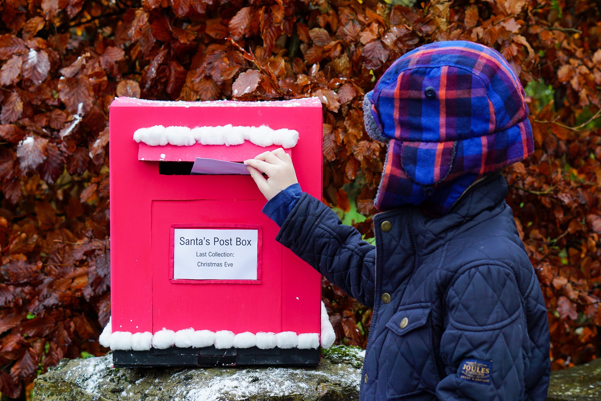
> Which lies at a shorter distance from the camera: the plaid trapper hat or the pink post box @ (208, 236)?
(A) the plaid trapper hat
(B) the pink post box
A
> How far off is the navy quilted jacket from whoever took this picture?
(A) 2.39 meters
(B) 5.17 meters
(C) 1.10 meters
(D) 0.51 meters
C
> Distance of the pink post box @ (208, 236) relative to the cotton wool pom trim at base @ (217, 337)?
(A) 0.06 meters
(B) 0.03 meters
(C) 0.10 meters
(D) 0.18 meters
D
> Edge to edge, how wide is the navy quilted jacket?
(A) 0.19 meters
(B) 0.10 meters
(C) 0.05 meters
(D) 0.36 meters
D
